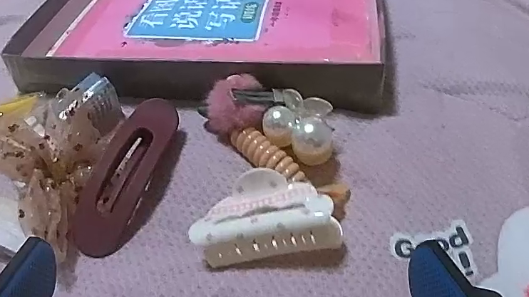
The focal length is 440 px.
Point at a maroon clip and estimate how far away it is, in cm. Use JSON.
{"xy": [119, 181], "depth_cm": 25.5}
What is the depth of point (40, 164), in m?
0.24
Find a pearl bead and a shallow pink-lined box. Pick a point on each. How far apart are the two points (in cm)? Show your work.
Pearl bead: at (313, 145), depth: about 24.9 cm
Shallow pink-lined box: at (170, 16), depth: about 39.6 cm
Gap across the image: about 15.3 cm
Depth gap = 39.6 - 24.9 = 14.7 cm
Distance = sqrt(gap across the image^2 + depth gap^2) = sqrt(15.3^2 + 14.7^2) = 21.2 cm
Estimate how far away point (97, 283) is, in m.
0.22
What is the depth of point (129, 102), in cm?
32.2
